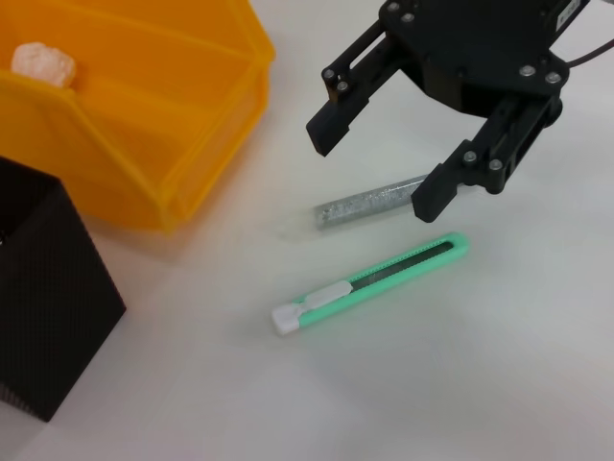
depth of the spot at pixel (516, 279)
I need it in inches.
13.6 inches

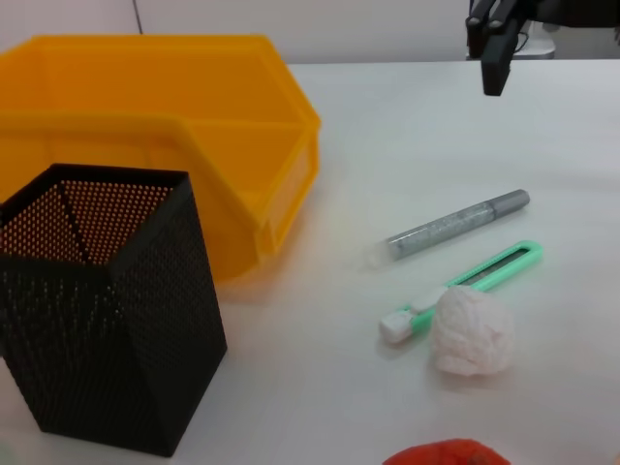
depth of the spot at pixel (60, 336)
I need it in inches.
9.4 inches

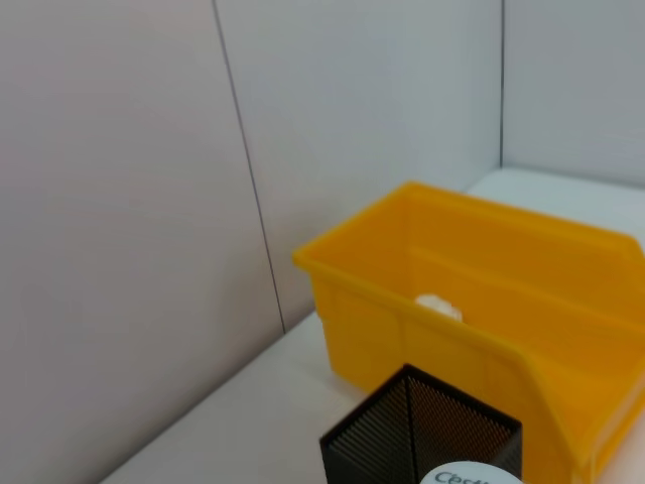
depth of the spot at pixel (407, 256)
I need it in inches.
20.9 inches

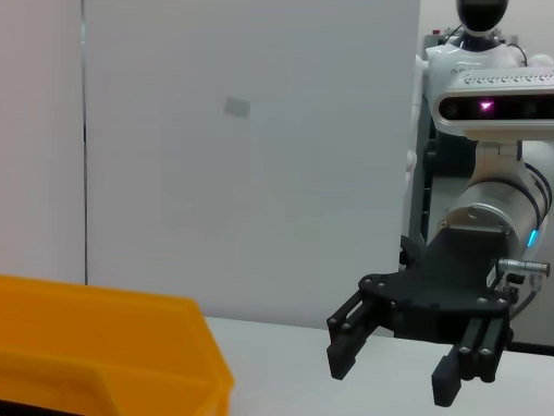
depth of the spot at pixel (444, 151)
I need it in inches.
93.2 inches

